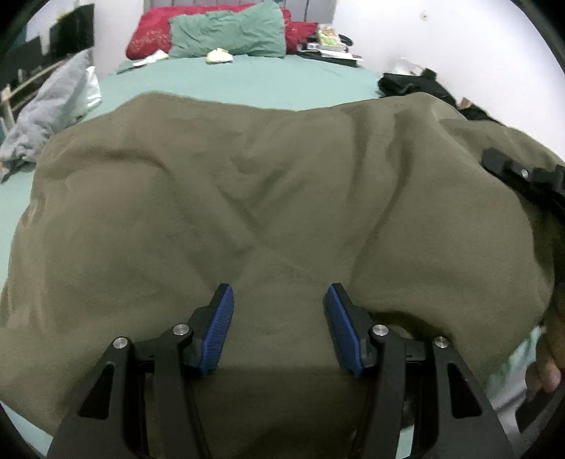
(1) Based on this photo, what's the distance between the surface at 365,352 and the surface at 257,309, in cm? Number only.
Solution: 5.6
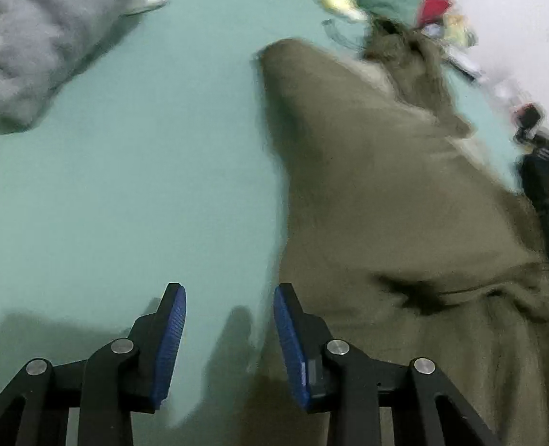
(2) Based on this photo, what's the distance between the surface at 273,250 and the surface at 286,185, in cm? Number only.
Solution: 5.4
